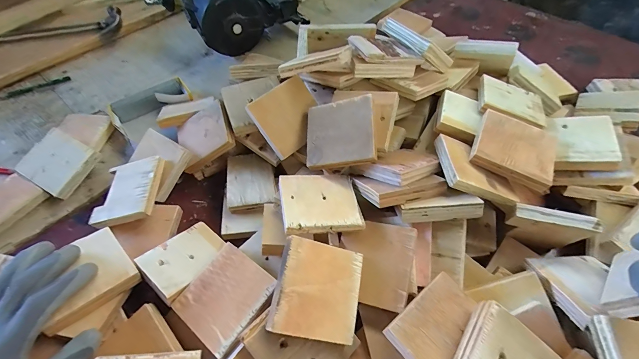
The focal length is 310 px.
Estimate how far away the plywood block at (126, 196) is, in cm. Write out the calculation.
Opposite edges: (88, 224), (164, 160)
True size ≈ 13.6 cm
Apparent size = √((164 − 88)² + (224 − 160)²) = 99 px
Depth = focal length × true size ÷ apparent size = 310 × 13.6 ÷ 99 = 42.6 cm
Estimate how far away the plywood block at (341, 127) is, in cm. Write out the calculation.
Opposite edges: (341, 100), (341, 167)
True size ≈ 8.8 cm
Apparent size = 167 − 100 = 67 px
Depth = focal length × true size ÷ apparent size = 310 × 8.8 ÷ 67 = 40.7 cm
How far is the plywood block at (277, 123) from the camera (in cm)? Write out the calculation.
Opposite edges: (270, 90), (305, 143)
True size ≈ 9.1 cm
Apparent size = √((305 − 270)² + (143 − 90)²) = 64 px
Depth = focal length × true size ÷ apparent size = 310 × 9.1 ÷ 64 = 44.1 cm
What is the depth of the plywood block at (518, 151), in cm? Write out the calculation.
Opposite edges: (474, 137), (554, 169)
True size ≈ 10.8 cm
Apparent size = √((554 − 474)² + (169 − 137)²) = 86 px
Depth = focal length × true size ÷ apparent size = 310 × 10.8 ÷ 86 = 38.9 cm
